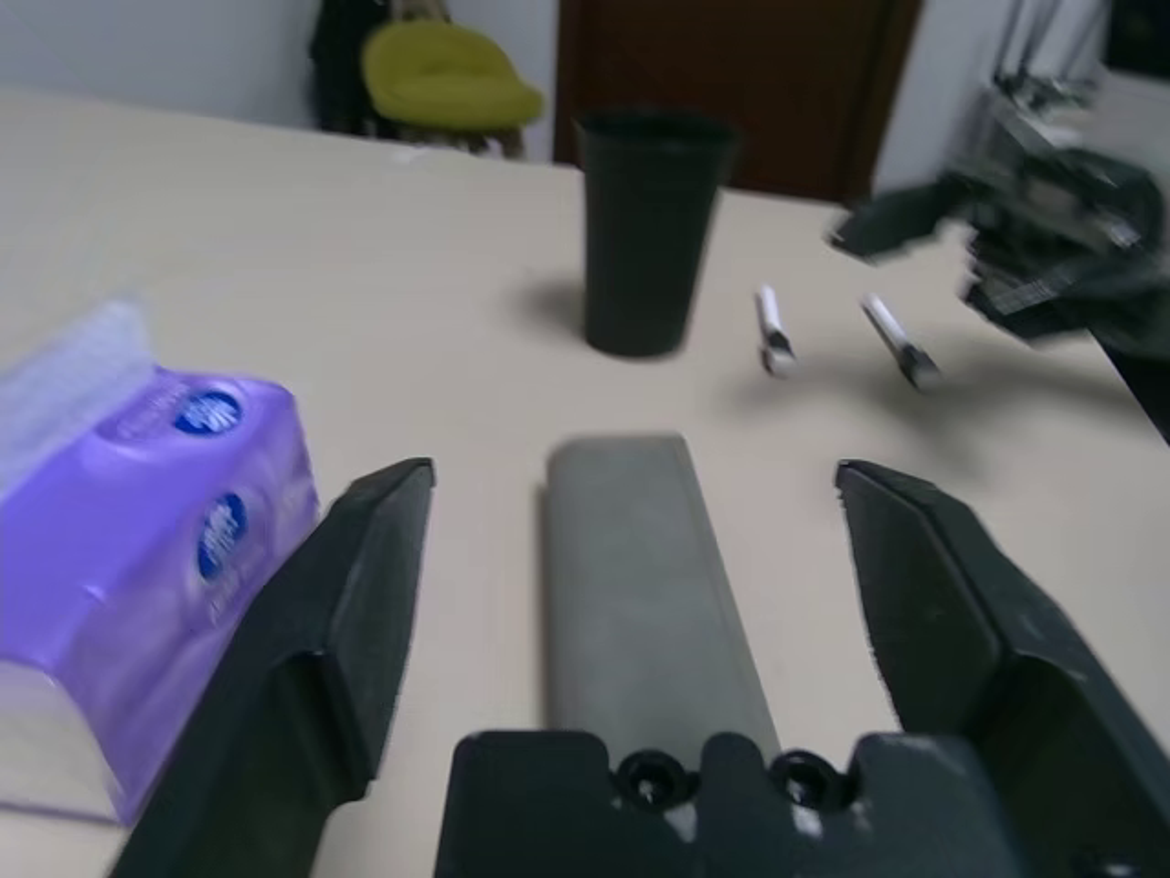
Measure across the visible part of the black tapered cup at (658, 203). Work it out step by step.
Real size ≈ 13.0 cm
Edges: (658, 110), (658, 353)
Size in pixels = 353 - 110 = 243 px
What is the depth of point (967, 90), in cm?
186.2
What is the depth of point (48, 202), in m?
0.547
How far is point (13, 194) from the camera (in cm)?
55.7
